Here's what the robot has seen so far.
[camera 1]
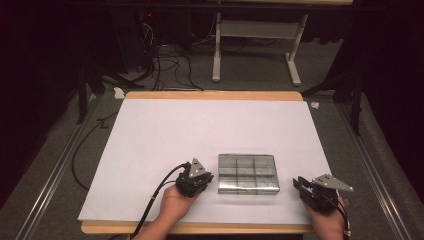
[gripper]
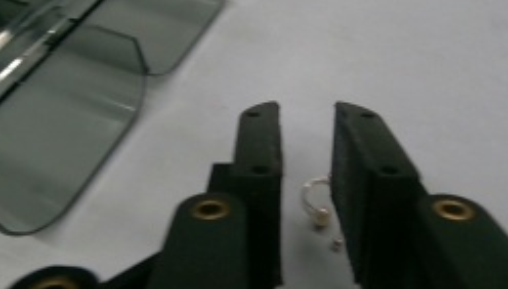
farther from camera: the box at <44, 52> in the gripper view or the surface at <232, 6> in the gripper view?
the surface at <232, 6> in the gripper view
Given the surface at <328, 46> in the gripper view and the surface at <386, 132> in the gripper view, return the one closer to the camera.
the surface at <386, 132> in the gripper view
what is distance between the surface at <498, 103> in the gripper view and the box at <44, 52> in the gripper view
approximately 132 millimetres
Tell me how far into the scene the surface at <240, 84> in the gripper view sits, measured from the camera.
approximately 151 millimetres
